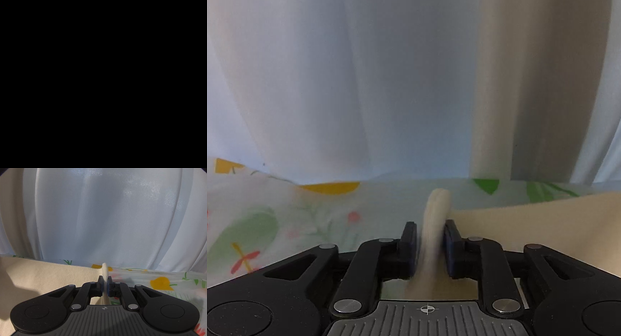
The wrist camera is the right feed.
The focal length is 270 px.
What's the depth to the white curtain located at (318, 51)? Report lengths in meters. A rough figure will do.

0.17 meters.

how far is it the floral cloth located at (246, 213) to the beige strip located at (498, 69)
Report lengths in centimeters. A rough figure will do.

22 centimeters.

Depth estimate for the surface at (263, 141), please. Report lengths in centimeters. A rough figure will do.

24 centimeters.

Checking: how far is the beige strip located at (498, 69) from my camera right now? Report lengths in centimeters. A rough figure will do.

15 centimeters.

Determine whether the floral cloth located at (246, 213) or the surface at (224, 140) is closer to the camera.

The floral cloth located at (246, 213).

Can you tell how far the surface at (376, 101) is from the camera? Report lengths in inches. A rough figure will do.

8 inches.

